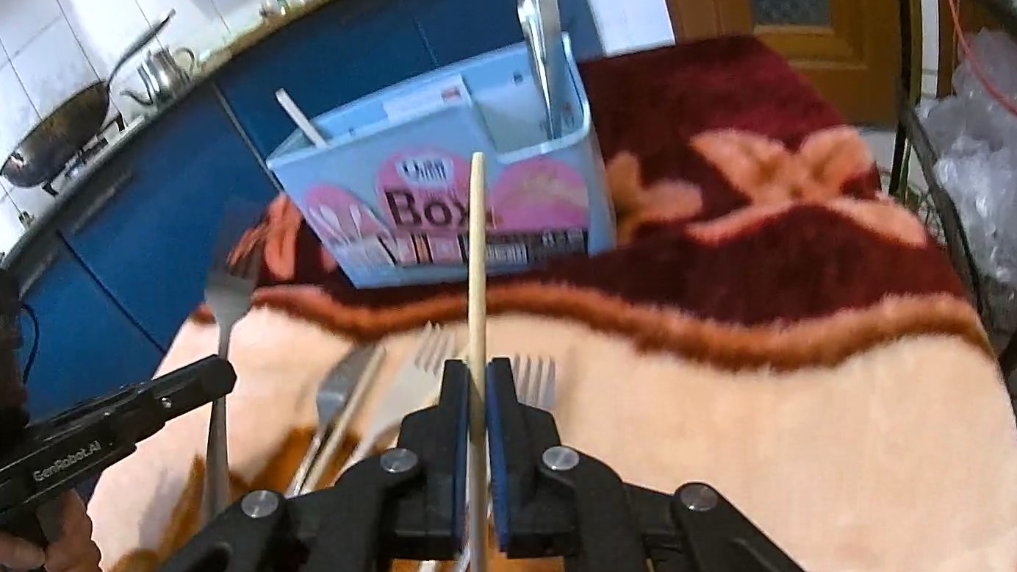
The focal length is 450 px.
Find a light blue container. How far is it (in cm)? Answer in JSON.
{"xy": [382, 194], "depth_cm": 24.3}
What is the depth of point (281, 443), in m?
0.22
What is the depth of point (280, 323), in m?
0.31
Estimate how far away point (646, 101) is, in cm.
34.6
